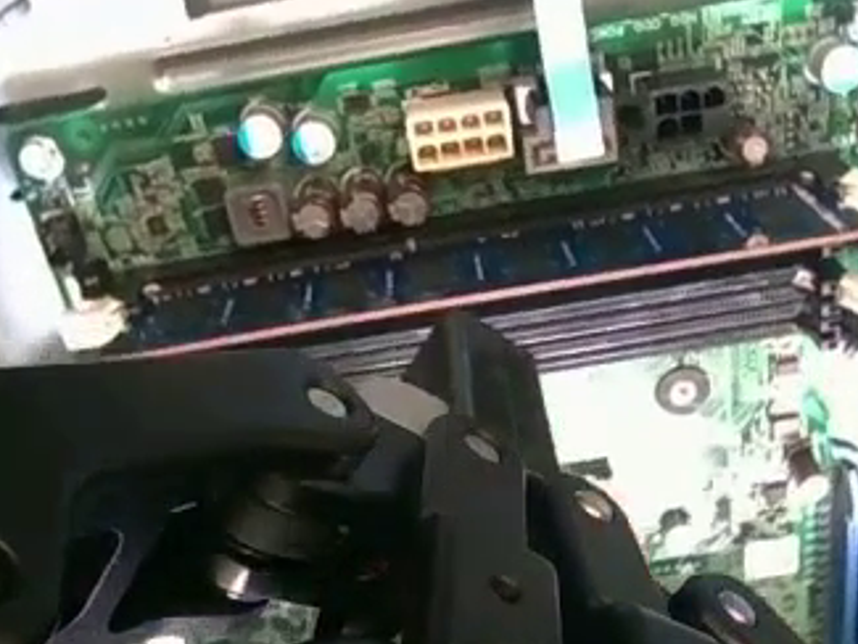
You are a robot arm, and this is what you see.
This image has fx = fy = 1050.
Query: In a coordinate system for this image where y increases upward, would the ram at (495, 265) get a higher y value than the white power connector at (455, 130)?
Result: no
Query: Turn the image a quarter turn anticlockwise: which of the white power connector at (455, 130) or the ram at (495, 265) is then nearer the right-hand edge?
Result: the ram
